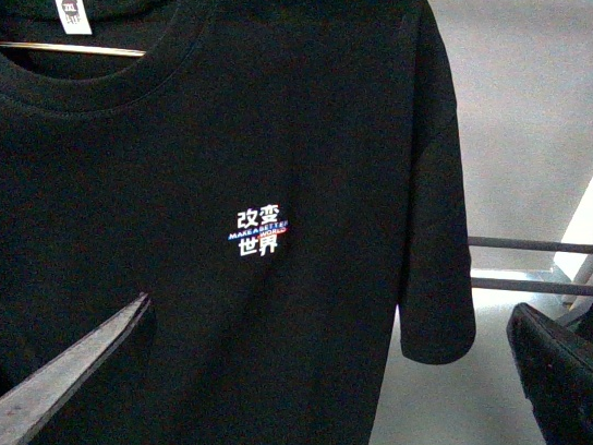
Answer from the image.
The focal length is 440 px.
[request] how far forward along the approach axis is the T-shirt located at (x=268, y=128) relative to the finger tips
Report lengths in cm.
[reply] The T-shirt located at (x=268, y=128) is 21.5 centimetres ahead.
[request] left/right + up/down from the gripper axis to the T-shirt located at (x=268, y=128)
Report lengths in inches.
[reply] Aligning the claw with the T-shirt located at (x=268, y=128) in the gripper's own frame takes 0.9 inches to the left and 0.8 inches down.
